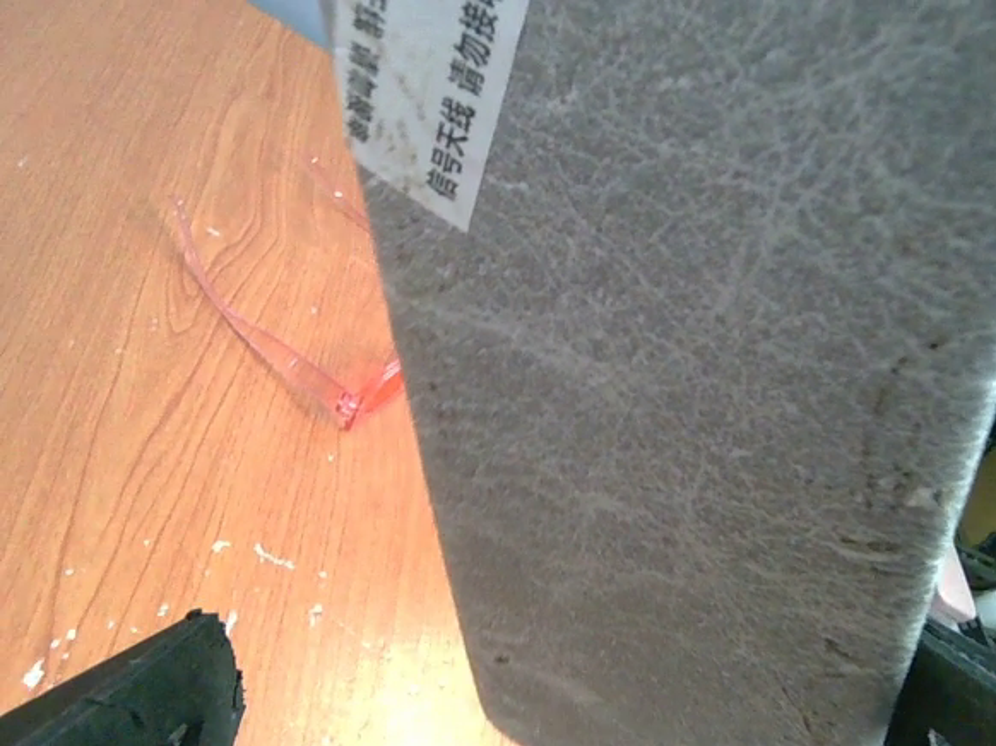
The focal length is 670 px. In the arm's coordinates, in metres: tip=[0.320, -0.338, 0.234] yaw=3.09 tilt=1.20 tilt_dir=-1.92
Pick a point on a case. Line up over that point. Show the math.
Case: at (719, 394)
Spot straight below the gripper: below the picture
Gap right in the picture: about -0.010 m
Gap up in the picture: about 0.016 m
Picture right, in the arm's axes = (cos(yaw), sin(yaw)) = (cos(3.09), sin(3.09)) = (-0.999, 0.052)
Picture up, in the arm's axes = (-sin(yaw), cos(yaw)) = (-0.052, -0.999)
Move = gap right * picture right + gap up * picture up = -0.010 * (-0.999, 0.052) + 0.016 * (-0.052, -0.999) = (0.009, -0.017) m
Goal = tip + move = (0.320, -0.338) + (0.009, -0.017) = (0.329, -0.355) m
Distance to move = sqrt(0.009^2 + (-0.017)^2) = 0.019 m
Lined up before moving (within 0.02 m)? 0.019 < 0.02, so yes
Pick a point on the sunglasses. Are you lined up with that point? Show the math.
Sunglasses: at (266, 351)
Spot straight below the gripper: below the picture
Gap right in the picture: about -0.024 m
Gap up in the picture: about 0.218 m
Picture right, in the arm's axes = (cos(yaw), sin(yaw)) = (cos(3.09), sin(3.09)) = (-0.999, 0.052)
Picture up, in the arm's axes = (-sin(yaw), cos(yaw)) = (-0.052, -0.999)
Move = gap right * picture right + gap up * picture up = -0.024 * (-0.999, 0.052) + 0.218 * (-0.052, -0.999) = (0.013, -0.219) m
Goal = tip + move = (0.320, -0.338) + (0.013, -0.219) = (0.333, -0.557) m
Distance to move = sqrt(0.013^2 + (-0.219)^2) = 0.219 m
Lined up (within 0.02 m)? 0.219 >= 0.02, so no
